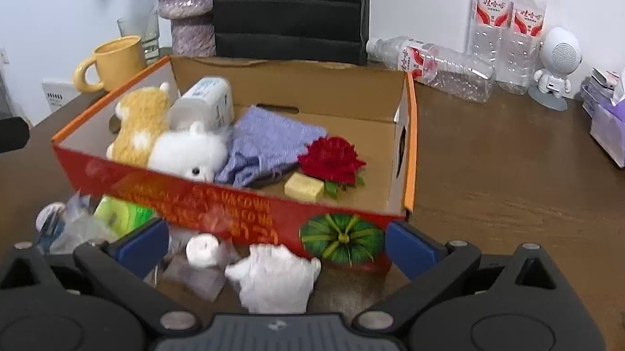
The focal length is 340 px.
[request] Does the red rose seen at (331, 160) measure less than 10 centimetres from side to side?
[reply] Yes.
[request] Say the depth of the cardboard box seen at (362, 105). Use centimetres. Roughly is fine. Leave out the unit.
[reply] 40
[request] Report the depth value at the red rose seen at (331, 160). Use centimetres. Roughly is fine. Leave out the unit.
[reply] 30
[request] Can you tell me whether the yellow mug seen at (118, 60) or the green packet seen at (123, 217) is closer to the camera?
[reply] green packet
